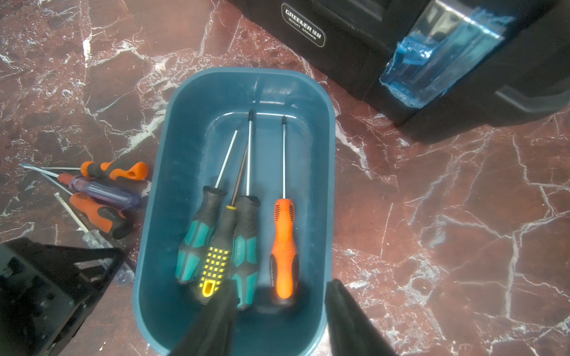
The straight-line distance between the gripper tips and the orange screwdriver at pixel [131, 169] is 231 mm.
